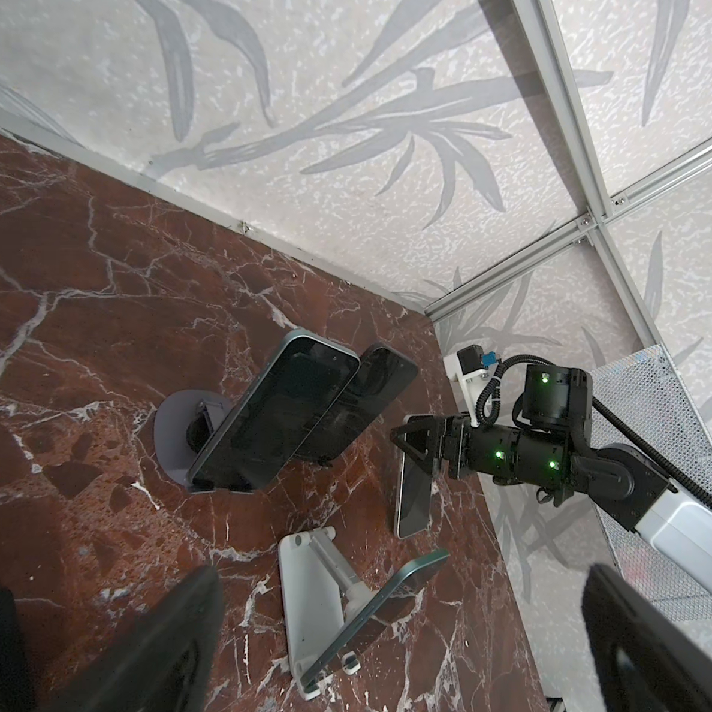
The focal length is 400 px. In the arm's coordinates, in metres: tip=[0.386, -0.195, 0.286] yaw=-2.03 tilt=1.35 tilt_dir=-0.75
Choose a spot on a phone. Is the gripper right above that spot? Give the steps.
Phone: pixel (247, 450)
Spot straight below the gripper: (4, 690)
Gap right in the image ≈ 0.064 m
Gap up in the image ≈ 0.139 m
Image right, in the arm's axes = (cos(yaw), sin(yaw)) = (cos(-2.03), sin(-2.03)) = (-0.443, -0.896)
Image up, in the arm's axes = (-sin(yaw), cos(yaw)) = (0.896, -0.443)
Move = gap right · image right + gap up · image up = 0.064 · (-0.443, -0.896) + 0.139 · (0.896, -0.443) = (0.096, -0.119) m
Target = tip + move = (0.386, -0.195) + (0.096, -0.119) = (0.482, -0.314) m
Distance to move = √(0.096² + (-0.119)²) = 0.153 m
Lined up (within 0.02 m)? 0.153 ≥ 0.02, so no
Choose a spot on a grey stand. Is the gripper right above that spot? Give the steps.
Grey stand: pixel (179, 408)
Spot straight below the gripper: (4, 690)
Gap right in the image ≈ 0.027 m
Gap up in the image ≈ 0.185 m
Image right, in the arm's axes = (cos(yaw), sin(yaw)) = (cos(-2.03), sin(-2.03)) = (-0.443, -0.896)
Image up, in the arm's axes = (-sin(yaw), cos(yaw)) = (0.896, -0.443)
Move = gap right · image right + gap up · image up = 0.027 · (-0.443, -0.896) + 0.185 · (0.896, -0.443) = (0.154, -0.106) m
Target = tip + move = (0.386, -0.195) + (0.154, -0.106) = (0.540, -0.301) m
Distance to move = √(0.154² + (-0.106)²) = 0.187 m
Lined up (within 0.02 m)? 0.187 ≥ 0.02, so no
